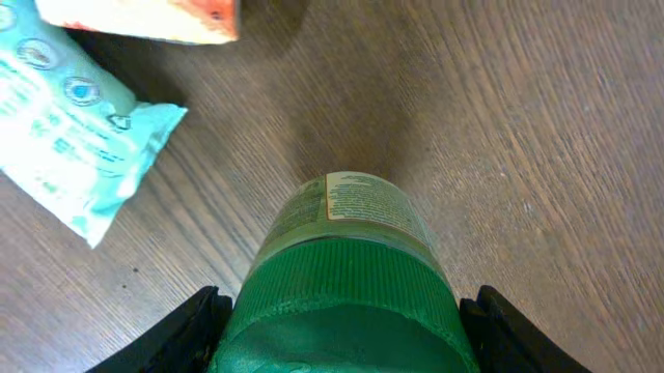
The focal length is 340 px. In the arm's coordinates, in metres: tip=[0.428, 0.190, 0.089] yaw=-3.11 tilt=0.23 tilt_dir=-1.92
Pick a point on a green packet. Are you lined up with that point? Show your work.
Green packet: pixel (84, 136)
Going straight down, the gripper lands at: (315, 210)
Gap right in the picture ≈ -0.096 m
Gap up in the picture ≈ 0.044 m
Picture right, in the arm's axes = (cos(yaw), sin(yaw)) = (cos(-3.11), sin(-3.11)) = (-1.000, -0.032)
Picture up, in the arm's axes = (-sin(yaw), cos(yaw)) = (0.032, -1.000)
Move = gap right · picture right + gap up · picture up = -0.096 · (-1.000, -0.032) + 0.044 · (0.032, -1.000) = (0.097, -0.041) m
Target = tip + move = (0.428, 0.190) + (0.097, -0.041) = (0.525, 0.149) m
Distance to move = √(0.097² + (-0.041)²) = 0.105 m
Lined up (within 0.02 m)? 0.105 ≥ 0.02, so no
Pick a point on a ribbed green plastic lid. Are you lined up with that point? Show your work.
Ribbed green plastic lid: pixel (347, 307)
Going straight down, the gripper lands at: (315, 210)
Gap right in the picture ≈ 0.002 m
Gap up in the picture ≈ 0.017 m (as if seen from straight overhead; perspective puts the point's pixel below the landing spot)
Picture right, in the arm's axes = (cos(yaw), sin(yaw)) = (cos(-3.11), sin(-3.11)) = (-1.000, -0.032)
Picture up, in the arm's axes = (-sin(yaw), cos(yaw)) = (0.032, -1.000)
Move = gap right · picture right + gap up · picture up = 0.002 · (-1.000, -0.032) + 0.017 · (0.032, -1.000) = (-0.001, -0.017) m
Target = tip + move = (0.428, 0.190) + (-0.001, -0.017) = (0.427, 0.173) m
Distance to move = √((-0.001)² + (-0.017)²) = 0.017 m
Lined up (within 0.02 m)? 0.017 < 0.02, so yes
